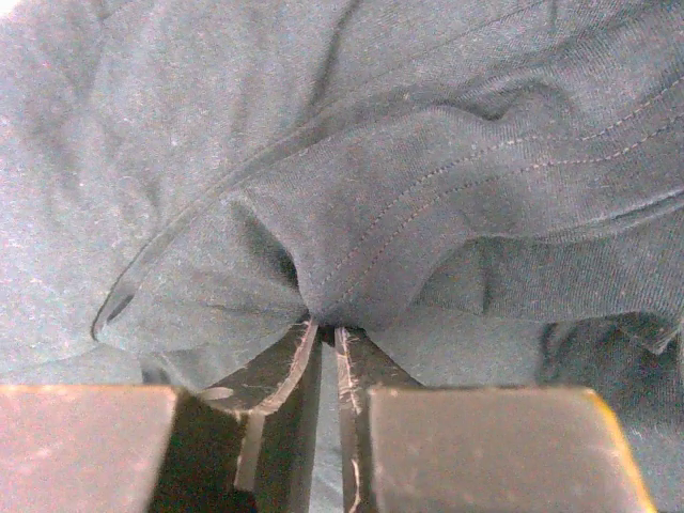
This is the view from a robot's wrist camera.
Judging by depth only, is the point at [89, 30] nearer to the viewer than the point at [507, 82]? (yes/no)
no
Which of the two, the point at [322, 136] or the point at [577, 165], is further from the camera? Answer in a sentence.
Comparing how far the point at [322, 136] and the point at [577, 165] are from the camera, the farther is the point at [322, 136].
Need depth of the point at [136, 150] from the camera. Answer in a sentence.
In camera coordinates, the point at [136, 150] has a depth of 14.9 cm.
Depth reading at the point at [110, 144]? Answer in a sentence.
The point at [110, 144] appears at a camera distance of 15.1 cm.
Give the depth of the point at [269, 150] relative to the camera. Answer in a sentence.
Along the camera's viewing axis, the point at [269, 150] is 13.4 cm out.
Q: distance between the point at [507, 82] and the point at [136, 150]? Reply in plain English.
Straight-line distance, the point at [507, 82] to the point at [136, 150]: 12.3 cm.
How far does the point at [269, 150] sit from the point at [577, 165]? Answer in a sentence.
Measured in 3D, the distance from the point at [577, 165] to the point at [269, 150] is 8.8 cm.
